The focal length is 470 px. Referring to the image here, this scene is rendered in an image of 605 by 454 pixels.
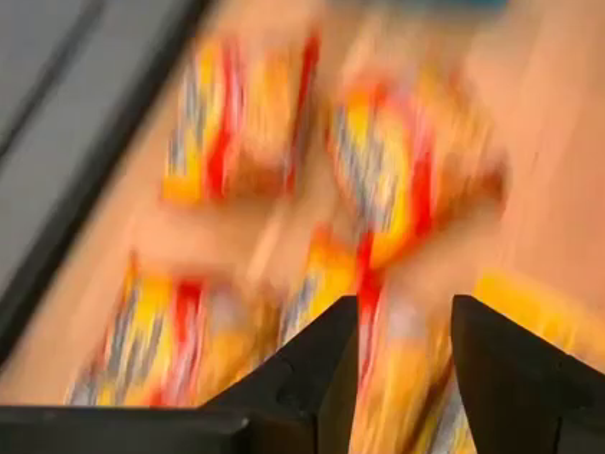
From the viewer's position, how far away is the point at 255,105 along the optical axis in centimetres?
33.1

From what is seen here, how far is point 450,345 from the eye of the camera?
10.33 inches

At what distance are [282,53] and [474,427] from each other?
30.6 cm

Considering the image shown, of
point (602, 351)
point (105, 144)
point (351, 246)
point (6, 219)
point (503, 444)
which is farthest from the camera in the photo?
point (6, 219)

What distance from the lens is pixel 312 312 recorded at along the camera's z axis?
0.910 ft

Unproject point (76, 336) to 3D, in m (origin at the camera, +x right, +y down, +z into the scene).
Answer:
(-0.163, 0.081, 0.361)

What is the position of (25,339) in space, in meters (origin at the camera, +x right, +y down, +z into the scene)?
(-0.205, 0.084, 0.371)

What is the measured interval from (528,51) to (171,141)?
278 mm

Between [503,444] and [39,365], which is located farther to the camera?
[39,365]

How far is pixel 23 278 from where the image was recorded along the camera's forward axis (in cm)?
37.4

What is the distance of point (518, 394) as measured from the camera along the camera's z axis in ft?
0.219

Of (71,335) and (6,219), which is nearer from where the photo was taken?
(71,335)

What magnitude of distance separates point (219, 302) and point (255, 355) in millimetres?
40

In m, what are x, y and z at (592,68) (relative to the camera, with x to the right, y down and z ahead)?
(0.213, -0.117, 0.317)

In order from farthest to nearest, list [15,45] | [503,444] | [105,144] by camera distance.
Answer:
[15,45] > [105,144] > [503,444]

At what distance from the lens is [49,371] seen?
1.171ft

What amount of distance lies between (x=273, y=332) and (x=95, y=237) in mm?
174

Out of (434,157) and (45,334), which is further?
(45,334)

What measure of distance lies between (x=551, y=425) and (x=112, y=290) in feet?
1.159

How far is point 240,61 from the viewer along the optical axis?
0.344 m

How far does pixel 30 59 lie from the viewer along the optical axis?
163.7cm

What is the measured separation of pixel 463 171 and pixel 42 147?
4.941 ft

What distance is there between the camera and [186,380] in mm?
286
